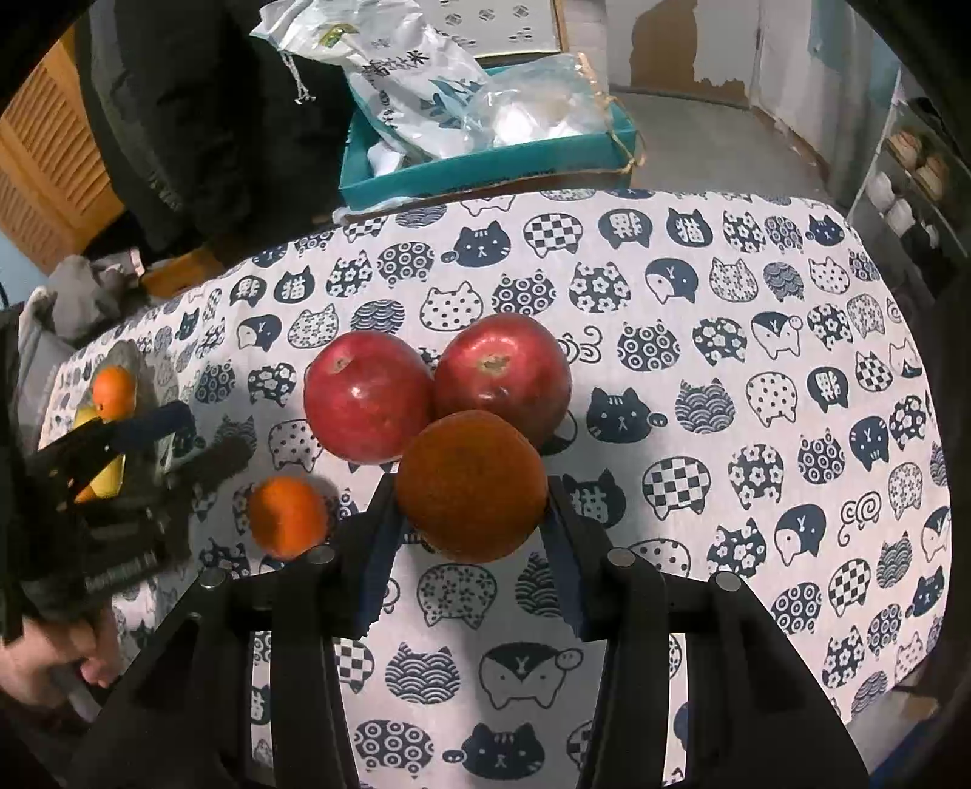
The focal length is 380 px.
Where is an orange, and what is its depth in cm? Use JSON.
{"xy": [470, 483], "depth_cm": 9.4}
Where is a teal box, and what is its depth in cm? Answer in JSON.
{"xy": [584, 152], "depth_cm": 34.0}
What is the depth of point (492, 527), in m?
0.09
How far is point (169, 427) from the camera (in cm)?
17.2
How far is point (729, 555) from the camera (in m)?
0.15
